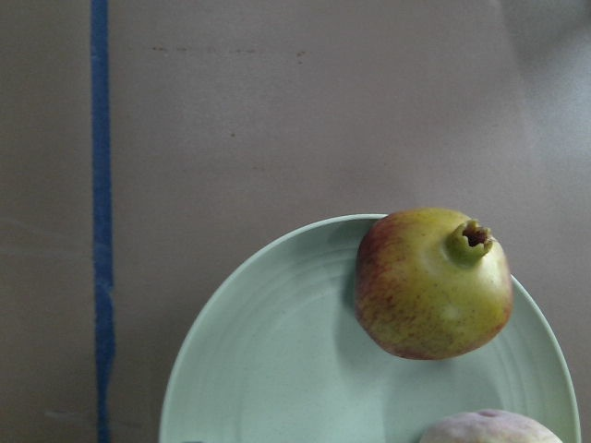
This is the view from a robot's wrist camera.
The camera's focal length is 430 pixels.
Would the red-yellow pomegranate make it through a 7 inches-wide passage?
Answer:
yes
Quick one: depth of the red-yellow pomegranate (inches)?
Answer:
7.8
